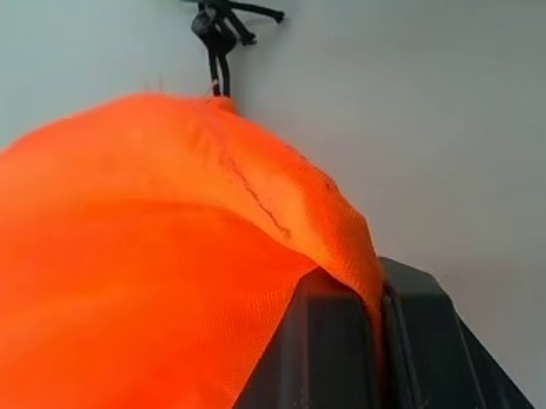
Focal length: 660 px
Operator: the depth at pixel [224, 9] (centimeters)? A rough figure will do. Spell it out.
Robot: twenty-three centimetres
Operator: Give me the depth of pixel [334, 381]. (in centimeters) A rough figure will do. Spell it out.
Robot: seven centimetres
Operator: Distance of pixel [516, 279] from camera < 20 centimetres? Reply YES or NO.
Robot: YES
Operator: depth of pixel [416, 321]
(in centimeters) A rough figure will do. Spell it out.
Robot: seven centimetres
